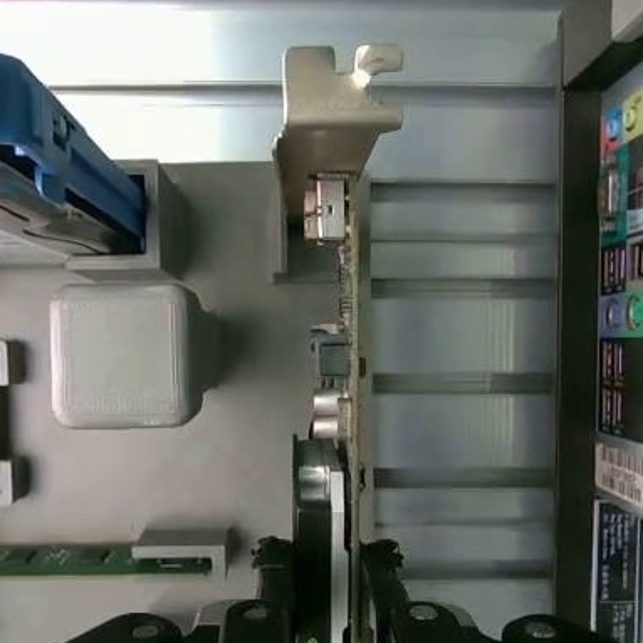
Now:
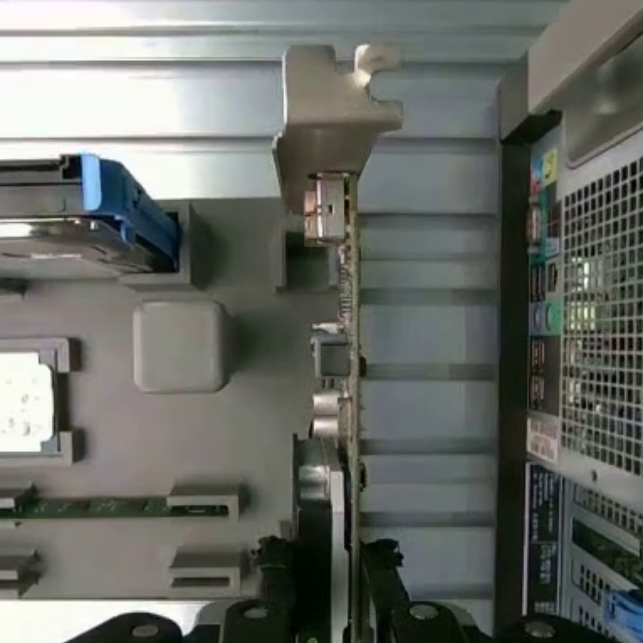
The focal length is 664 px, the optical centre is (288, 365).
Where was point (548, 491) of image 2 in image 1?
[622, 536]
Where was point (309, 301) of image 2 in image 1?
[315, 293]
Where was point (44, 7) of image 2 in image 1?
out of view
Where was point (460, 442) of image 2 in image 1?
[506, 473]
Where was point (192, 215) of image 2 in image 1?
[162, 181]
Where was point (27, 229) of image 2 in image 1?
out of view
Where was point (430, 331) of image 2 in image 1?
[469, 332]
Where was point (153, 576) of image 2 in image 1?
out of view
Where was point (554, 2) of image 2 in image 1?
out of view
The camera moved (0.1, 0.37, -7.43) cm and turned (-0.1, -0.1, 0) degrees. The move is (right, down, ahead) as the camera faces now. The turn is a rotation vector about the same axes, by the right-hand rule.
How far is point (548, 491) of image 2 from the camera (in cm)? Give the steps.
Same point in image 1: (622, 536)
Lens distortion: small
Without the rotation = (622, 536) rotated by (0.1, 0.1, 0) degrees = (623, 535)
Parallax in x = 623 - 548 = 75 px
Pixels from centre = 623 - 288 = 335 px
Depth = (focal length * move right - pixels from centre * move ahead) / parallax = (664 * 0.1 - 335 * (-7.43)) / 75 = (66.4 - (-2489.05)) / 75 = 2555.45 / 75 = 34.1 cm
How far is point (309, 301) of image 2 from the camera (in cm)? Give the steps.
Same point in image 1: (315, 293)
Lens distortion: small
Without the rotation = (315, 293) rotated by (0.1, 0.1, 0) degrees = (316, 292)
Parallax in y = 292 - 301 = -9 px, too small to triangulate
Depth ~ 34.5 cm
